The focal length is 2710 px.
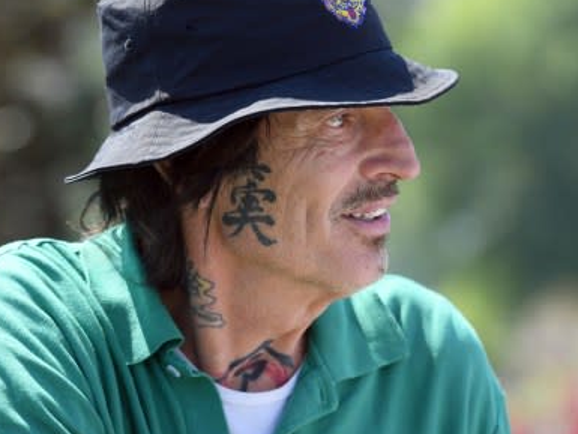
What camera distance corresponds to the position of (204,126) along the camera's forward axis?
3826 mm

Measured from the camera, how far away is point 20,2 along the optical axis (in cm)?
1875

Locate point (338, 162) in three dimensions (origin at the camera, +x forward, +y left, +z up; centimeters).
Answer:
(416, -8, 8)

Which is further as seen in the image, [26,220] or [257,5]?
[26,220]

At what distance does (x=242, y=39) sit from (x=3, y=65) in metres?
17.6

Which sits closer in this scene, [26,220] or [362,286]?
[362,286]

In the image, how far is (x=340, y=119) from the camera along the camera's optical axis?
4.19 metres

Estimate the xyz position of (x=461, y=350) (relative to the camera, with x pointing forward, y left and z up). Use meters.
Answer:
(4.45, -0.28, -0.22)

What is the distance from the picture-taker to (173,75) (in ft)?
12.8

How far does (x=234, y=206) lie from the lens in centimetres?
421

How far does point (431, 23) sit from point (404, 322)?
1985 inches

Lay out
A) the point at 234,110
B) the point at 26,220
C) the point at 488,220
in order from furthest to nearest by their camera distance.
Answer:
1. the point at 488,220
2. the point at 26,220
3. the point at 234,110

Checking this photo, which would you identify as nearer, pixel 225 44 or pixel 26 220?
pixel 225 44

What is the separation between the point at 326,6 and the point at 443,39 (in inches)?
1949

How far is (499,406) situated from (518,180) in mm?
46087

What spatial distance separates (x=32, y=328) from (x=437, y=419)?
861 mm

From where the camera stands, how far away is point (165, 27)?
390 cm

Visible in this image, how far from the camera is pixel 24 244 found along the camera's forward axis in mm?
4051

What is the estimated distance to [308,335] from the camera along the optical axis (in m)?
4.37

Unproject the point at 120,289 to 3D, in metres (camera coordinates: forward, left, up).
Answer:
(4.02, 0.25, -0.11)

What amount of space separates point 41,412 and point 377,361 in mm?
940

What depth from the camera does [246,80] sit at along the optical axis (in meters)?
3.86

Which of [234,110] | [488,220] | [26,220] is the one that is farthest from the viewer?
[488,220]
